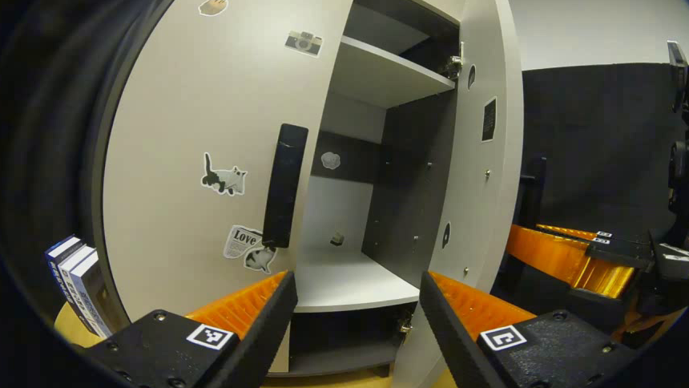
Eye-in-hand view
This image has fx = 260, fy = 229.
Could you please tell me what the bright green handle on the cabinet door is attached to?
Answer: The handle is actually black, not bright green, and it is attached to the closed left door.
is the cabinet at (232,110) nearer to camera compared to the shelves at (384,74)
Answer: Yes.
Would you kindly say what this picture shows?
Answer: The picture shows a robot gripper's view of a partly open, sticker-covered cabinet with shelves inside.
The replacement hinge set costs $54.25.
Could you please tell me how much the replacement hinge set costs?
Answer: The replacement hinge set costs $54.25.
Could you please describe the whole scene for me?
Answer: A pale cabinet stands with one door open, showing mostly empty shelves inside, and its doors are decorated with stickers. Two orange and black gripper fingers reach in from the bottom of the view. Dark fabric or panels surround the cabinet, and a few books stand at the left.
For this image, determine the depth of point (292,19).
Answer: 25.4 centimeters.
